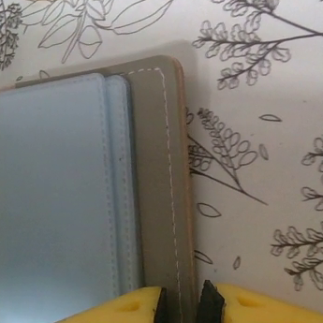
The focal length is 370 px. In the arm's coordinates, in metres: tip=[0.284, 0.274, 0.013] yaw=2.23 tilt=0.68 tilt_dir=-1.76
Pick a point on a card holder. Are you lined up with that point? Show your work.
Card holder: pixel (56, 212)
Going straight down, the gripper lands at: (193, 303)
Offset right in the image ≈ -0.034 m
Offset up in the image ≈ 0.023 m
Image right, in the arm's axes = (cos(yaw), sin(yaw)) = (cos(2.23), sin(2.23)) = (-0.612, 0.790)
Image up, in the arm's axes = (-sin(yaw), cos(yaw)) = (-0.790, -0.612)
Move = offset right × image right + offset up × image up = -0.034 × (-0.612, 0.790) + 0.023 × (-0.790, -0.612) = (0.003, -0.041) m
Target = tip + move = (0.284, 0.274) + (0.003, -0.041) = (0.287, 0.233) m
Length of the move = √(0.003² + (-0.041)²) = 0.041 m
Lined up (within 0.02 m)? 0.041 ≥ 0.02, so no
